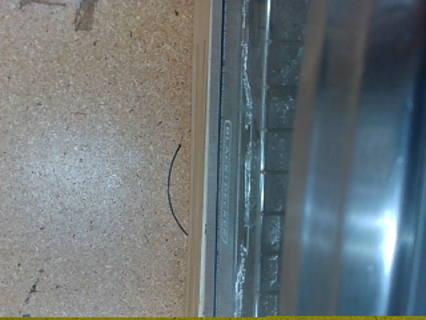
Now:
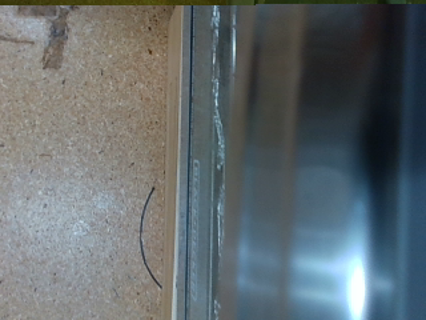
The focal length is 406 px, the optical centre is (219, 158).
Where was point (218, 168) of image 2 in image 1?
[246, 128]
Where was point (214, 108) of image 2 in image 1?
[243, 71]
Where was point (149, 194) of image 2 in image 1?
[176, 150]
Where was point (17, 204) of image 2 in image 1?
[55, 159]
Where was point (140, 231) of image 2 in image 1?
[168, 184]
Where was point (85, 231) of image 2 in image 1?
[118, 184]
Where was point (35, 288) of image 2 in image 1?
[73, 234]
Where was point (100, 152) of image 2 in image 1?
[130, 111]
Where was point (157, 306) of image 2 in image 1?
[184, 251]
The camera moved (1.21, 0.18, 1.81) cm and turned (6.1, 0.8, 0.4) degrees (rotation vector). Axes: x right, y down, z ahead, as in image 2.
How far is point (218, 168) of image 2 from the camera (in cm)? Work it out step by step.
Match in image 1: (246, 128)
Lens distortion: small
Corrected for the turn = (246, 128) rotated by (-6.1, -0.8, -0.4) degrees = (240, 171)
Shift in x = 240 - 218 = 22 px
Pixels from centre = 240 - 219 = 21 px
Depth = (focal length · move right - pixels from centre · move ahead) / shift = (406 · 1.21 - 21 · 1.81) / 22 = (491.26 - 38.01) / 22 = 453.25 / 22 = 20.6 cm
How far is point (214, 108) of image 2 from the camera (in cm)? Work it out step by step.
Match in image 1: (243, 71)
Lens distortion: small
Corrected for the turn = (243, 71) rotated by (-6.1, -0.8, -0.4) degrees = (237, 115)
Shift in x = 237 - 214 = 23 px
Pixels from centre = 237 - 219 = 18 px
Depth = (focal length · move right - pixels from centre · move ahead) / shift = (406 · 1.21 - 18 · 1.81) / 23 = (491.26 - 32.58) / 23 = 458.68 / 23 = 19.9 cm
